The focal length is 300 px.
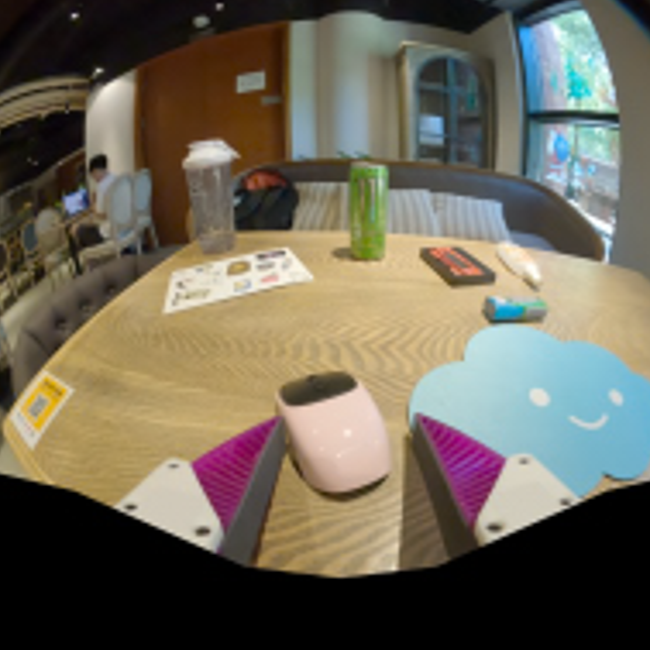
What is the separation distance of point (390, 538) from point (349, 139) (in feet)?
9.436

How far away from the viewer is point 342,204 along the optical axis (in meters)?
1.243

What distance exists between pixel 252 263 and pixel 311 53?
9.582ft

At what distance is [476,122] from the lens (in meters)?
1.953

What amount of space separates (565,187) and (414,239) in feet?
5.954

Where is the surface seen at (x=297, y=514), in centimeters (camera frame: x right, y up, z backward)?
(-1.8, -11.4, -15.3)

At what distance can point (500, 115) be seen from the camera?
173.5 cm

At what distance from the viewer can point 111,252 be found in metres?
2.006

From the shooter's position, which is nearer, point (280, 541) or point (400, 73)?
point (280, 541)

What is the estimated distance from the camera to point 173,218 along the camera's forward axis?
2.993m

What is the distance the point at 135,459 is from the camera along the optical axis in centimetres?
17.8

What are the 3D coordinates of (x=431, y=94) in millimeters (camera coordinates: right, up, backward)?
(876, 1927, -1849)

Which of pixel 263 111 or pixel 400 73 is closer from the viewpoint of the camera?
pixel 400 73

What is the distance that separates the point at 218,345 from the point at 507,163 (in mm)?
2597

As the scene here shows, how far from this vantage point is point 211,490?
3.36 inches

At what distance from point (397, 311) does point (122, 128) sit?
388.2 cm

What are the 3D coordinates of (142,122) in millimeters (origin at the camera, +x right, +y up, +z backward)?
(-2174, 2277, -2354)

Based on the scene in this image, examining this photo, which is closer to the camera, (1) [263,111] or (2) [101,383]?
(2) [101,383]

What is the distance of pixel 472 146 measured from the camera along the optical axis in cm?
209.0

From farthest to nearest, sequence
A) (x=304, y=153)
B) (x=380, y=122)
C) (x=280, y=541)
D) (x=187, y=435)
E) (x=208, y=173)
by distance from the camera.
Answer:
(x=304, y=153) > (x=380, y=122) > (x=208, y=173) > (x=187, y=435) > (x=280, y=541)

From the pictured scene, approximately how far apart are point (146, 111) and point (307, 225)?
9.966 ft

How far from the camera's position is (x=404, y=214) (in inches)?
45.07

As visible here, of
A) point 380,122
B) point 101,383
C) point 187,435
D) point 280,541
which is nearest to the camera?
point 280,541
